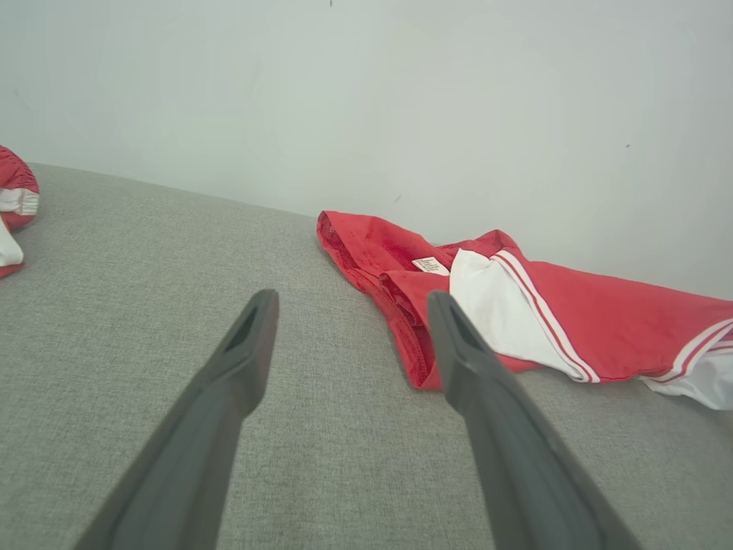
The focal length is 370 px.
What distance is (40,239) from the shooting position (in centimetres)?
26.2

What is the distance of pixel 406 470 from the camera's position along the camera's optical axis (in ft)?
0.665

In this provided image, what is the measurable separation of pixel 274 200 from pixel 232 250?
32.4 centimetres

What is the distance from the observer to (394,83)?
575mm

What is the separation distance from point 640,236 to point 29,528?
39.24 inches

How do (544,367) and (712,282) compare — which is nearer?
(544,367)

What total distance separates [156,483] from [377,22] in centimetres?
62.0

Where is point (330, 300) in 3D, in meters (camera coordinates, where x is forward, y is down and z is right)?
(0.303, 0.021, -0.029)

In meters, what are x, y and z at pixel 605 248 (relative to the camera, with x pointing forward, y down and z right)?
(0.803, -0.055, 0.501)

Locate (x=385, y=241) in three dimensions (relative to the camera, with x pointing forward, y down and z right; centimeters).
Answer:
(37.6, -3.4, 1.9)

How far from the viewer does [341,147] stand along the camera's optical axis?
0.606 m

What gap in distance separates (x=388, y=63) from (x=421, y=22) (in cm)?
6.9

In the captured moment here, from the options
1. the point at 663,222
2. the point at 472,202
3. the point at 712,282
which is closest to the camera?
the point at 472,202

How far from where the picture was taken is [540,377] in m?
0.305

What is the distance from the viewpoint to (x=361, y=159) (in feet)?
2.039

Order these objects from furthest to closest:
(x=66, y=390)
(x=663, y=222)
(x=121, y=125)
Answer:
(x=663, y=222), (x=121, y=125), (x=66, y=390)

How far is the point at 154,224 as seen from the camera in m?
0.324

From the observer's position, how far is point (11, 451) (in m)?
0.147

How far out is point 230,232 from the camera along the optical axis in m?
0.353

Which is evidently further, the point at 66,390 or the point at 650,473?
the point at 650,473

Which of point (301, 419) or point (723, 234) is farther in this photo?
point (723, 234)

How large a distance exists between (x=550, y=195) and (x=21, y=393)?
0.786 metres

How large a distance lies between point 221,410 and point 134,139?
2.043ft
